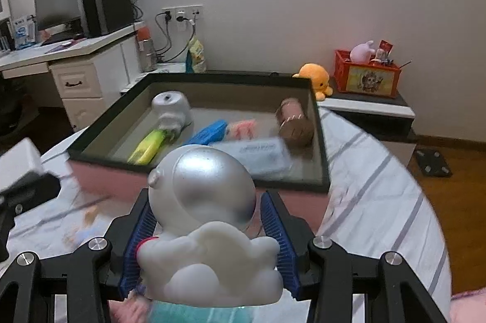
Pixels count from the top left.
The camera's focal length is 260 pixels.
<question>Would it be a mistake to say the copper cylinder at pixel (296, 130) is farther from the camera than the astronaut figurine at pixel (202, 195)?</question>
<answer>no</answer>
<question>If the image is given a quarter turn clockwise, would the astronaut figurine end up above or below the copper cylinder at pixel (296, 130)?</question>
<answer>above</answer>
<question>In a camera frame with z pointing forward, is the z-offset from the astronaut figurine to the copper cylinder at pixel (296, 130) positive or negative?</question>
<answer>positive</answer>
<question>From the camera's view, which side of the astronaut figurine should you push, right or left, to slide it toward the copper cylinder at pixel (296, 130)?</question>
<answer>left</answer>
